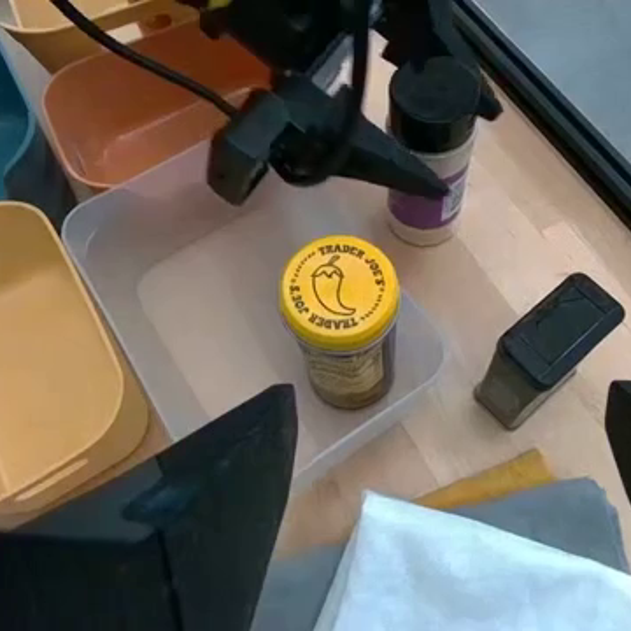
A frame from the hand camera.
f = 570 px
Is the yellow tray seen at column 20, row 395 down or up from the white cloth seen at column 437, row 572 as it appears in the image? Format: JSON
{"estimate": "up"}

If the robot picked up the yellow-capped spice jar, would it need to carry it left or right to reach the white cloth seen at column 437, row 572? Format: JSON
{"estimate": "right"}

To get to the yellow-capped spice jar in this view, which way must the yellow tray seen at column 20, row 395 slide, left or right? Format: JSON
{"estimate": "right"}

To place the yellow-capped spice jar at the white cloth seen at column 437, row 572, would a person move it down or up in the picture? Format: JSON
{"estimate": "down"}

